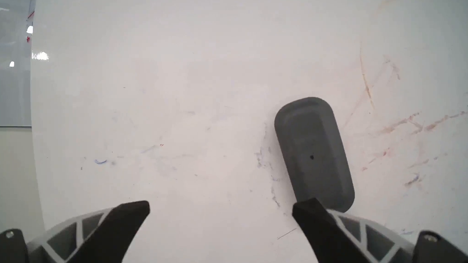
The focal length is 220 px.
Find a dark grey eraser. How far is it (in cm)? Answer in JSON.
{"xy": [314, 150], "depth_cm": 21.6}
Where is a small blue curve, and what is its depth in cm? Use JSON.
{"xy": [101, 162], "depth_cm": 30.3}
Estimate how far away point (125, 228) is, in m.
0.090
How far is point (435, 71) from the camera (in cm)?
19.6
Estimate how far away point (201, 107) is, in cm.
26.0
